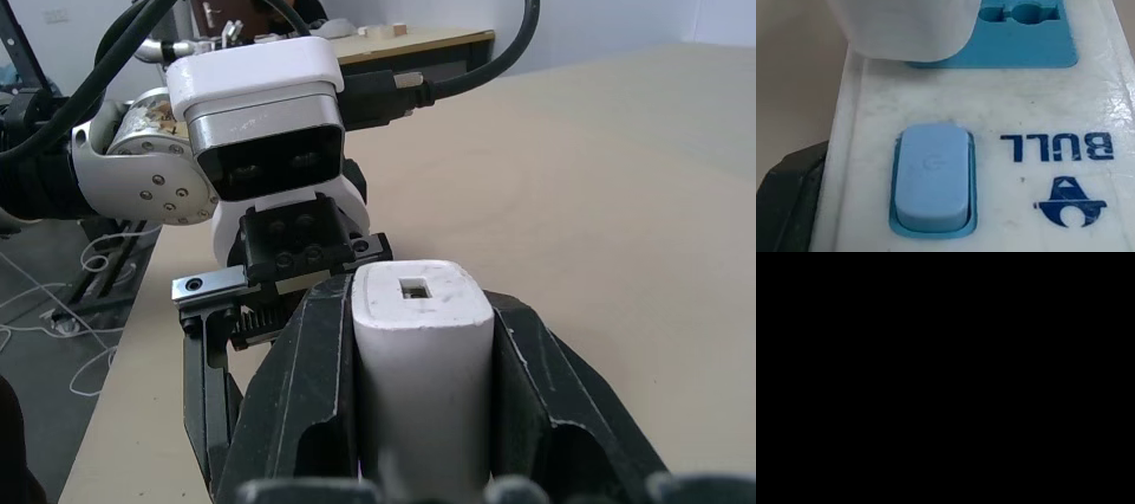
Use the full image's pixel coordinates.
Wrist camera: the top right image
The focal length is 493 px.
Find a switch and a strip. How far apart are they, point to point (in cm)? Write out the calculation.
Switch: pixel (934, 180), depth: about 7.4 cm
Strip: pixel (1062, 157), depth: about 8.0 cm
Gap in the image plane: about 2.1 cm
Depth gap = 8.0 - 7.4 = 0.6 cm
Distance = sqrt(gap in the image plane^2 + depth gap^2) = sqrt(2.1^2 + 0.6^2) = 2.2 cm
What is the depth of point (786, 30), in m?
0.143
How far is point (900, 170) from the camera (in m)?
0.075
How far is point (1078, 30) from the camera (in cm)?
9.9
